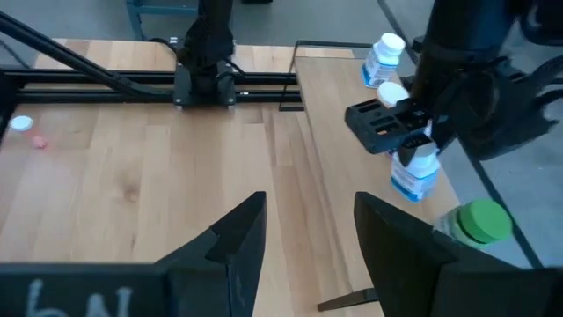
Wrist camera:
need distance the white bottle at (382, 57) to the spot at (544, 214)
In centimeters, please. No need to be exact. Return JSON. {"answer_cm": 175}
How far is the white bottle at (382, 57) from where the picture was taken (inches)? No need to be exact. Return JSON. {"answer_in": 18}
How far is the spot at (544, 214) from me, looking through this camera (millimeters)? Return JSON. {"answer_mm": 1547}
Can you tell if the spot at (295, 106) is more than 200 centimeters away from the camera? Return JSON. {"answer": false}
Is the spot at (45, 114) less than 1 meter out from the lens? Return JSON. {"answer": true}
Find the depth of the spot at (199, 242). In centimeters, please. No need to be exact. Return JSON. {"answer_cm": 7}
